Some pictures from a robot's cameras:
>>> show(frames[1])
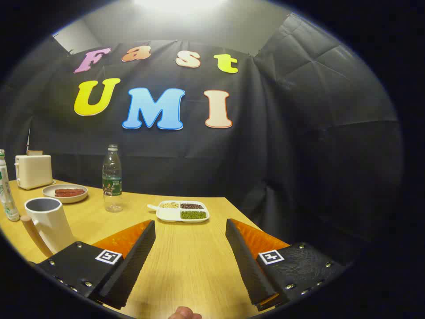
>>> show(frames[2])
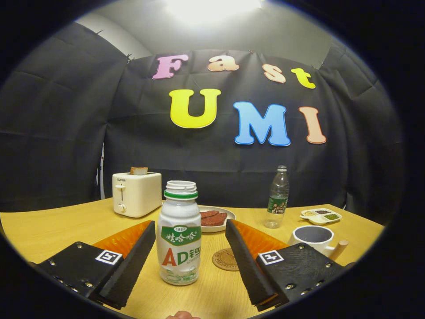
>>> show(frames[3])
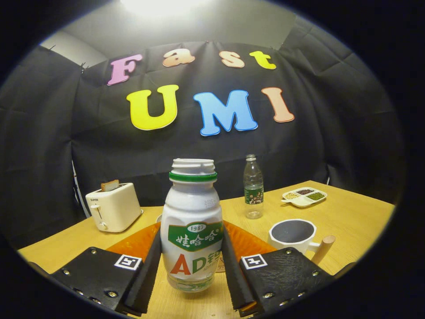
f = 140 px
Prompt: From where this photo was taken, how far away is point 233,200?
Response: 63 centimeters.

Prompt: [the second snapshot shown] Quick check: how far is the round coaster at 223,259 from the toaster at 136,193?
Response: 32 centimeters.

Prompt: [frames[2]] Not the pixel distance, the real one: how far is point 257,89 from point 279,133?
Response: 38 centimeters.

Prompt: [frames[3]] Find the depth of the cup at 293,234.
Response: 18 centimeters.

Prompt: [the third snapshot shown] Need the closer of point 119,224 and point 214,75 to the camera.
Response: Point 119,224.

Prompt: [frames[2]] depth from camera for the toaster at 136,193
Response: 38 centimeters.

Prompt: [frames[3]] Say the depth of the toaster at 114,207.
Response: 34 centimeters.

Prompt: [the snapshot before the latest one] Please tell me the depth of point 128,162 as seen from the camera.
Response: 80 centimeters.

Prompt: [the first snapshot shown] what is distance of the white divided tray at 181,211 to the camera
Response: 37 centimeters.

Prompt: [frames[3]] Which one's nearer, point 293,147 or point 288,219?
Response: Point 288,219.

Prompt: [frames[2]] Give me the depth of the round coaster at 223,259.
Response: 20 centimeters.

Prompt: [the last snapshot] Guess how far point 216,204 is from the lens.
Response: 11 centimeters.

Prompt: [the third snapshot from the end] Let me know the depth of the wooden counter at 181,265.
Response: 17 centimeters.

